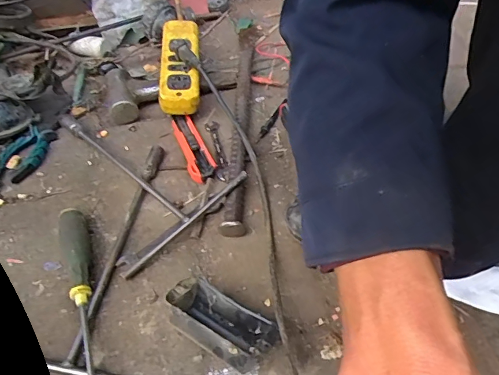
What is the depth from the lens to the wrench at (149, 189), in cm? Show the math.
Edge pixels: (64, 115), (132, 277)
True span across the view ≈ 22.9 cm
Span in pixels = √((132 − 64)² + (277 − 115)²) = 176 px
Focal length ≈ 440 px
Depth = focal length × true span / span in pixels = 440 × 22.9 / 176 = 57.2 cm
